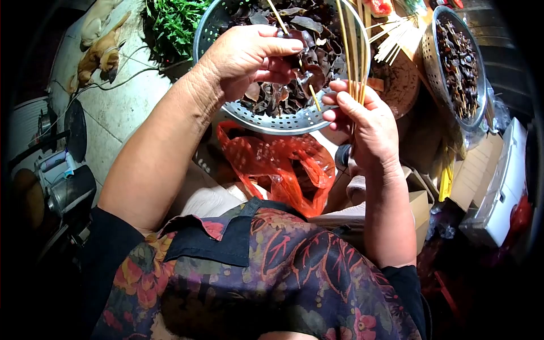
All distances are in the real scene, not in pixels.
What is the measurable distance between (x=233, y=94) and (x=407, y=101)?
23.35 inches

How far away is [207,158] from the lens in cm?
64.8

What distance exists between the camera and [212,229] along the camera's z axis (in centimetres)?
17.4

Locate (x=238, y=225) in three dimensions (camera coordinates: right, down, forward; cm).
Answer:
(-4.1, 7.2, 19.0)

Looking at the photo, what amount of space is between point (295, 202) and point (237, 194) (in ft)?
0.567

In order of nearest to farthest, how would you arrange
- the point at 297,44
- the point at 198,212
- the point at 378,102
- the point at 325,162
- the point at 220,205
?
the point at 297,44
the point at 378,102
the point at 198,212
the point at 220,205
the point at 325,162

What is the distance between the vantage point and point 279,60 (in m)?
0.193

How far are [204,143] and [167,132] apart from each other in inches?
20.32

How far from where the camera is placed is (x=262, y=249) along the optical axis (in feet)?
0.522

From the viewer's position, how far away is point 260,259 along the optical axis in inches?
5.96

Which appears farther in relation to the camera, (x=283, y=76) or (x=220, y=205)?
(x=220, y=205)

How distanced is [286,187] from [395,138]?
35.7 cm

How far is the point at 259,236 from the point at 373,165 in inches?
6.25

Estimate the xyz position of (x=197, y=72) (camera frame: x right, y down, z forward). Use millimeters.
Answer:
(-73, -86, 139)

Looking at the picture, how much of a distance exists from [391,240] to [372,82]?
0.605 metres

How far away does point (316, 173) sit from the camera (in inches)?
18.68

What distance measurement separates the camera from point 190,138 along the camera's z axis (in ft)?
0.550

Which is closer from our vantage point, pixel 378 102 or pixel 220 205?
pixel 378 102

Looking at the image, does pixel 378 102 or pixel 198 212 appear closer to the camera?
pixel 378 102

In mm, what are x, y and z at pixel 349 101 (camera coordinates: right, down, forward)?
(96, -79, 197)

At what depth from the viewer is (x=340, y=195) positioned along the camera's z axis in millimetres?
728

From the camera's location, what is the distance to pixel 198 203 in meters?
0.305

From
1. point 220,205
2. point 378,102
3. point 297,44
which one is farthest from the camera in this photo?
point 220,205
